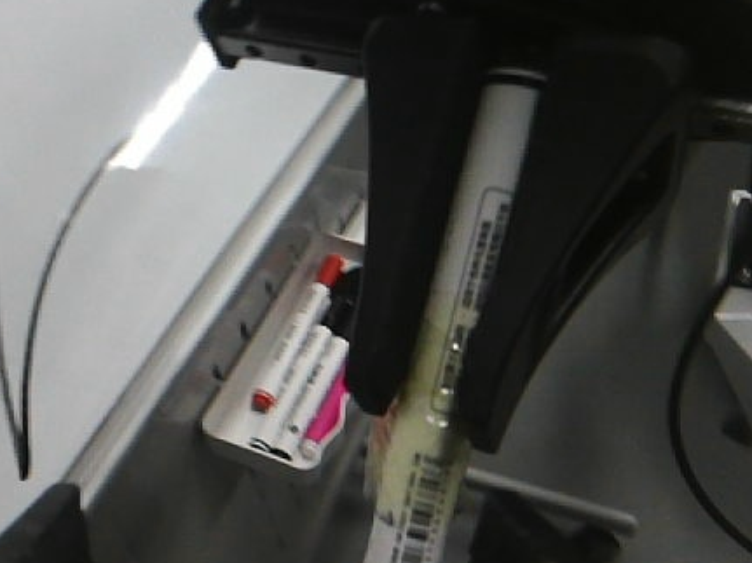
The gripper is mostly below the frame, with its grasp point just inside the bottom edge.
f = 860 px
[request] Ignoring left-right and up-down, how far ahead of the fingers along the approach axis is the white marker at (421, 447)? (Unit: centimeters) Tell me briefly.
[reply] About 4.4 cm, forward only.
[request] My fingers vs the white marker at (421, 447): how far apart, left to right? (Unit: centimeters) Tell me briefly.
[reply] That's 2.7 cm right.
